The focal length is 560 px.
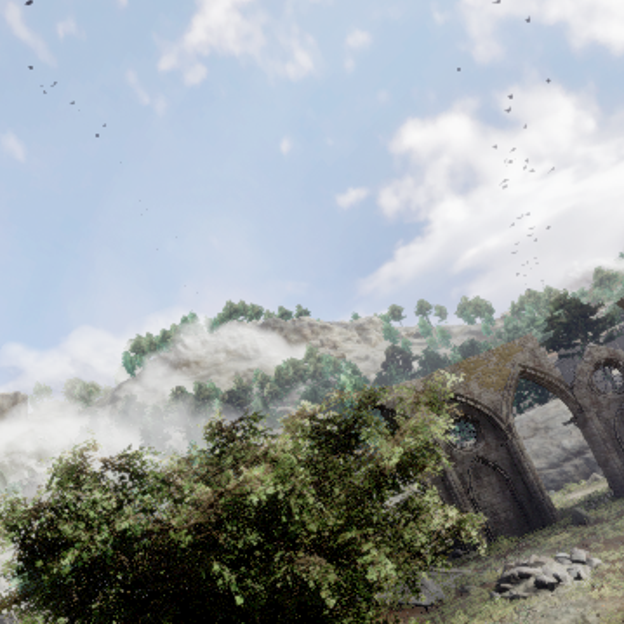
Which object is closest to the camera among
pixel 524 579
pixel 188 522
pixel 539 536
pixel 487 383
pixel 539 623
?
pixel 188 522

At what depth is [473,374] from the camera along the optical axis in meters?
32.7

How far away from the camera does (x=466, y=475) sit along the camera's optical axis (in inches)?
1212

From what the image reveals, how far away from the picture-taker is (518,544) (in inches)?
1097

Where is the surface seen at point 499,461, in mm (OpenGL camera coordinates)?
(9984, -8489, -31145)

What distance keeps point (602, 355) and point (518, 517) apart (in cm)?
997

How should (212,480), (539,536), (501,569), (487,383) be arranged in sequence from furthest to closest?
1. (487,383)
2. (539,536)
3. (501,569)
4. (212,480)

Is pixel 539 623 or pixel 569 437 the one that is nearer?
pixel 539 623

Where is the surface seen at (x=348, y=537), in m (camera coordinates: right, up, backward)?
(0.47, -3.06, -7.15)

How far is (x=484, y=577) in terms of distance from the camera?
2425cm

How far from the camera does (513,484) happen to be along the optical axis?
100ft

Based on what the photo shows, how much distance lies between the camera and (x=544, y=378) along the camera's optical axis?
32425mm

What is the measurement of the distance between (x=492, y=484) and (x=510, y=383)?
5643 mm

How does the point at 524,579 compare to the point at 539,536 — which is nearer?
the point at 524,579

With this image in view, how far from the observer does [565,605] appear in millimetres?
19726

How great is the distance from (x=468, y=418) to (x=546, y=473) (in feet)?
50.8

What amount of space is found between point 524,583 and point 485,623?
10.5 ft

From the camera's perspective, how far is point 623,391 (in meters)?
32.2

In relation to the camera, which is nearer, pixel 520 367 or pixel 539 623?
pixel 539 623

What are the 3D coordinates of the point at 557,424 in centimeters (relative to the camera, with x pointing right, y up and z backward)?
(1885, -950, -4621)

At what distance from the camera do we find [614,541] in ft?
79.8

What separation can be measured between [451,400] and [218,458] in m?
19.6

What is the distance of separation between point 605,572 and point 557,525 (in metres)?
7.96
